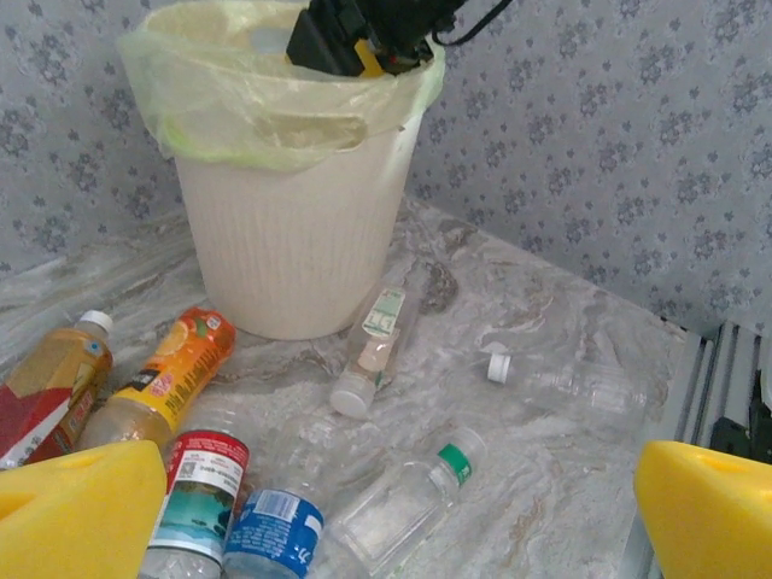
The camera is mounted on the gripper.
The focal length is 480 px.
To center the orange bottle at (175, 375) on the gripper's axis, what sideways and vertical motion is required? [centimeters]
19.9 to the left; 18.0 down
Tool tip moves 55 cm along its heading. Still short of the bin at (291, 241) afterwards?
Nope.
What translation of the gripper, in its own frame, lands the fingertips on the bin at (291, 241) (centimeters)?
10.0 to the left; 7.9 down; 35.0 forward
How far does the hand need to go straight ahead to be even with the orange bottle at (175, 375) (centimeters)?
27.8
